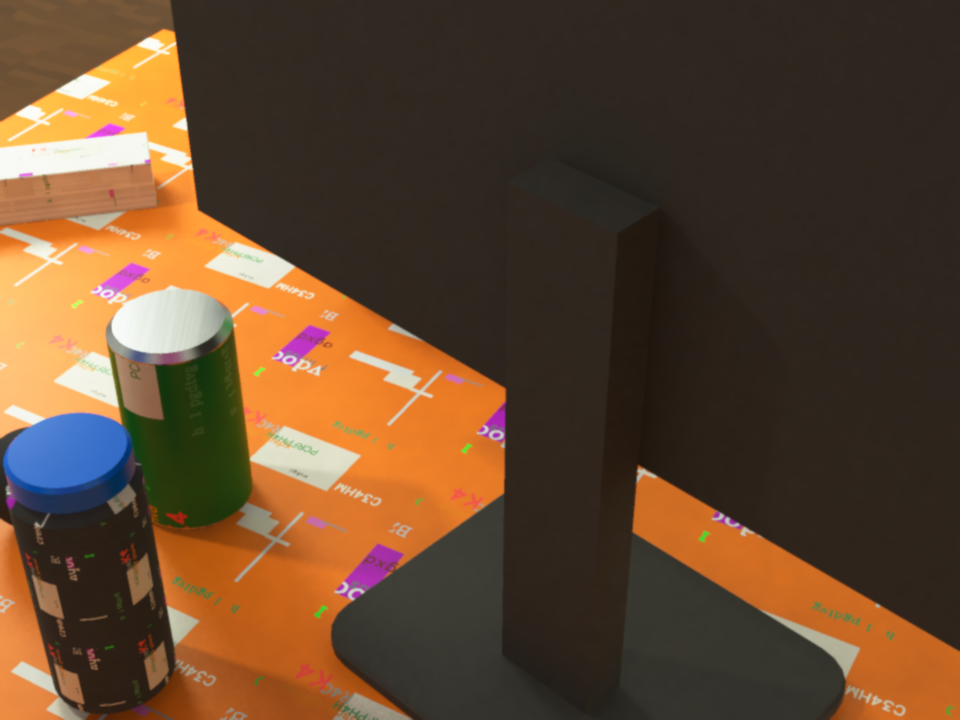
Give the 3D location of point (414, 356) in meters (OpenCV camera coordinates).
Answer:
(-0.042, -0.002, 0.956)

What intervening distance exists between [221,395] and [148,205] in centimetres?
36.2

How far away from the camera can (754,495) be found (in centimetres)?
59.9

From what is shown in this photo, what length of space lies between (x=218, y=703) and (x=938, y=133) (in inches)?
17.60

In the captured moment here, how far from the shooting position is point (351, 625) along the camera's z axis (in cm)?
75.6

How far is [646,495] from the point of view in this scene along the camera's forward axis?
85.0cm

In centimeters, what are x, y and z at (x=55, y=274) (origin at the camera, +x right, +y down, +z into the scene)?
(-29.4, -5.9, 103.2)

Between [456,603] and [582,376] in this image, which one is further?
[456,603]

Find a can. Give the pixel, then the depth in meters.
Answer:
[182, 405], 0.770 meters

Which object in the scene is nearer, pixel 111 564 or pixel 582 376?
pixel 582 376

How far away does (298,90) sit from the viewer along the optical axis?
69.7cm

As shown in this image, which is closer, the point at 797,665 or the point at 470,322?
the point at 470,322

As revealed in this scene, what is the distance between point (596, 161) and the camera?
1.897 ft

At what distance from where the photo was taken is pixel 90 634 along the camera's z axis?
68.2 cm

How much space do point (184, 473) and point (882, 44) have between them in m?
0.465

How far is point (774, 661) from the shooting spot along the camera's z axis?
737mm

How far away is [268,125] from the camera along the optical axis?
2.386 feet

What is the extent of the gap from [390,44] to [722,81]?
17.4 cm
